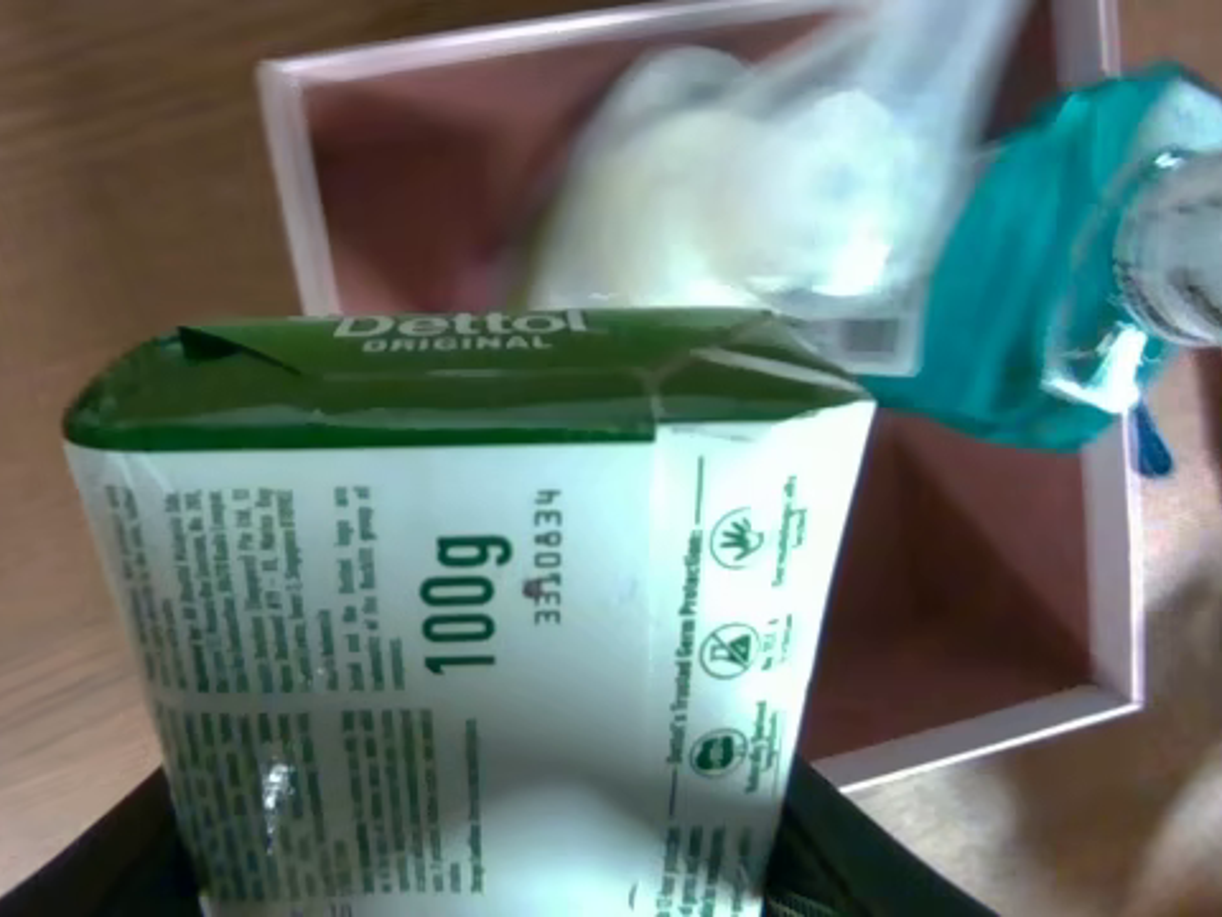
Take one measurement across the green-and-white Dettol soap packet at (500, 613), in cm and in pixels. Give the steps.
Real size ≈ 5.1 cm
Endpoints: (123, 613), (821, 613)
Size in pixels = 821 − 123 = 698 px
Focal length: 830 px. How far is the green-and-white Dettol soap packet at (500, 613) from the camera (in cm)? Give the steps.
Depth = focal length × real size / size in pixels = 830 × 5.1 / 698 = 6.1 cm
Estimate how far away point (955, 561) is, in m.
0.269
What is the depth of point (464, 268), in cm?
26.5
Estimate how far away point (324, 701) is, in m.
0.063
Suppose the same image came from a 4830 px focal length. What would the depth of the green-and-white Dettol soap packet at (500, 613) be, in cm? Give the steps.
Depth = focal length × real size / size in pixels = 4830 × 5.1 / 698 = 35.3 cm
